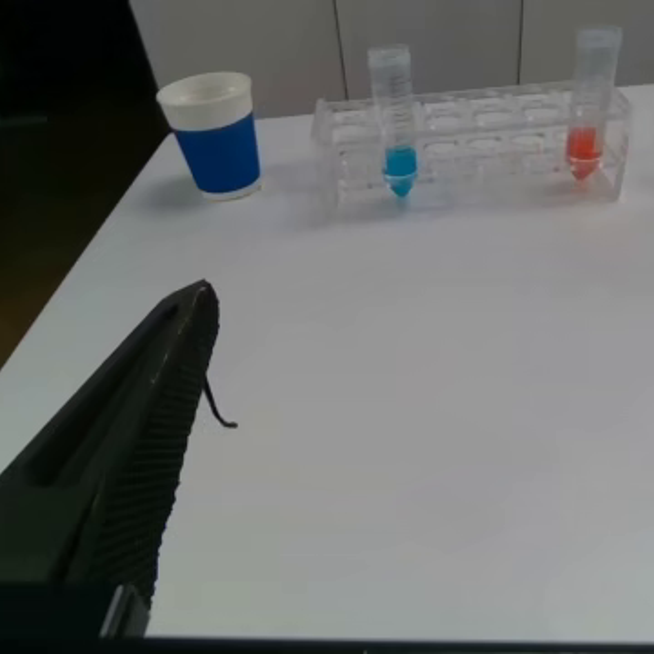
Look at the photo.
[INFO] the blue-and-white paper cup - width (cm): 6.3
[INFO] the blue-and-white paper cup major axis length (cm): 10.5
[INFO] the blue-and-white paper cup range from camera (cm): 46.6
